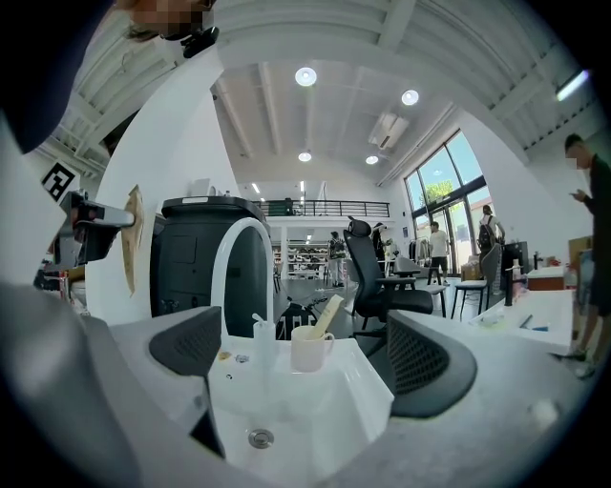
Tell me the distance from the viewpoint to point (409, 253). [feet] No need to be exact.
Answer: 16 feet
How far does the camera sit from point (410, 252), in feet? No need to be exact.
Answer: 15 feet
How far off is the white cup @ (310, 351) from whoever took this picture, in feet? No need to be exact.
Answer: 1 foot
Would you say point (429, 178) is behind the curved tap @ (219, 265), depth-wise, from the camera's view? Reply YES or NO.
Answer: YES
If you measured straight from the curved tap @ (219, 265) to the white cup @ (310, 351) with a ruler, what would you get, in feet? No need to be exact.
Answer: 1 foot
How far does the camera sit from point (259, 158), in feet? No need to be exact.
Answer: 19 feet
